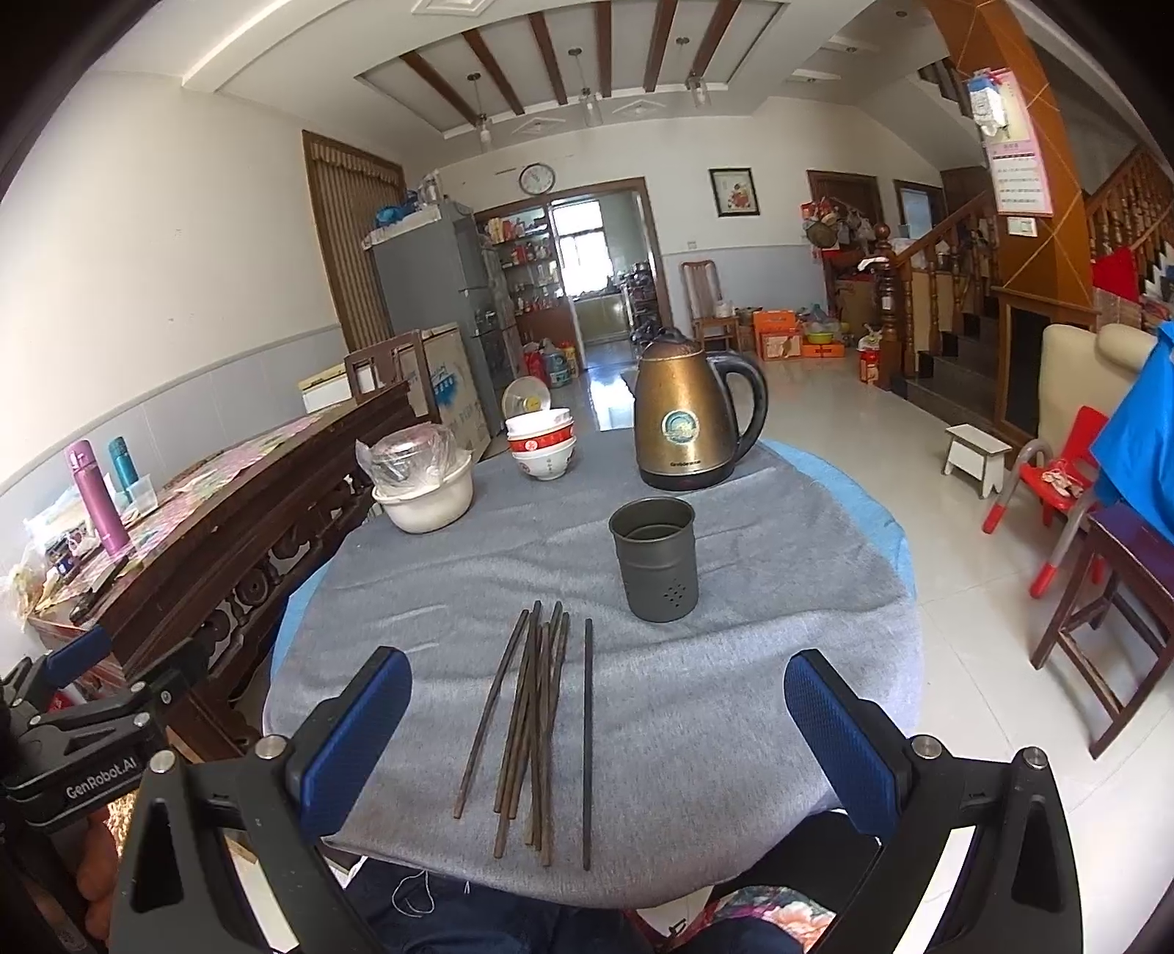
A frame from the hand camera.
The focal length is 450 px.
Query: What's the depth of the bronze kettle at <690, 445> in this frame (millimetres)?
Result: 627 millimetres from the camera.
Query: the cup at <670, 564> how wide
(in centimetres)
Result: That'd be about 7.1 centimetres.
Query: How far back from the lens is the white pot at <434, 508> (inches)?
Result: Roughly 27.0 inches from the viewpoint.
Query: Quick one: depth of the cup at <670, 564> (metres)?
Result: The depth is 0.399 metres.
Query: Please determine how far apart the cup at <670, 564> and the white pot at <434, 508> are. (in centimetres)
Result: Straight line: 43.5 centimetres.
